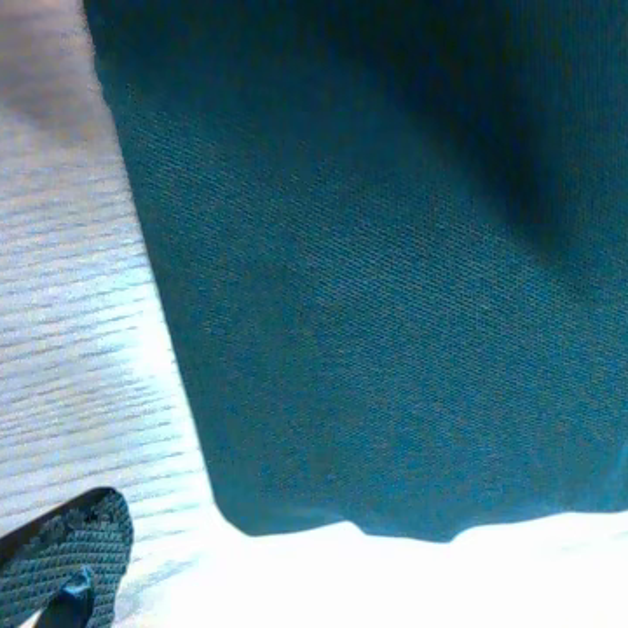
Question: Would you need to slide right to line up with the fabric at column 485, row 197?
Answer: Yep.

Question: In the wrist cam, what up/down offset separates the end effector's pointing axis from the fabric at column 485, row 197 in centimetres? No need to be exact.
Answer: up by 3

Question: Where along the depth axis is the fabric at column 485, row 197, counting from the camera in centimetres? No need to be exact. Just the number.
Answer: 15

